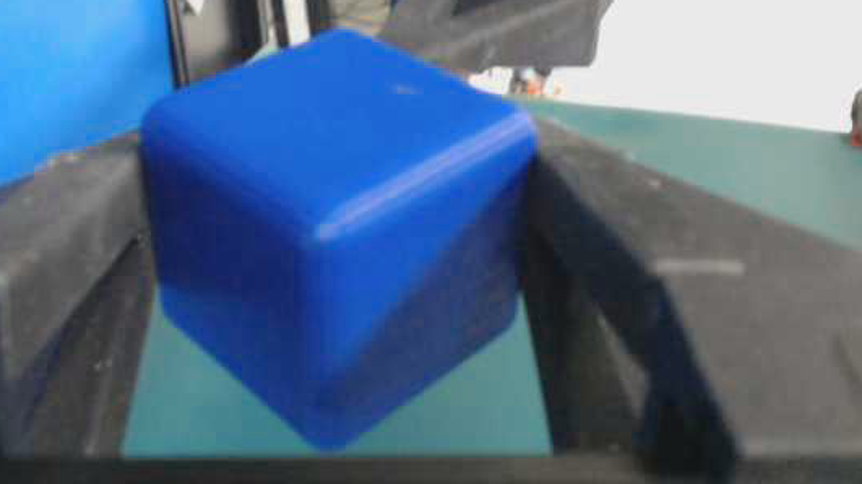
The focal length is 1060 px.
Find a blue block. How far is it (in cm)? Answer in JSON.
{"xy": [336, 184], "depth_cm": 12.1}
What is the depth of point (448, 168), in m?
0.13
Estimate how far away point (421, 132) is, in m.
0.13
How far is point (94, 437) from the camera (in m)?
0.13
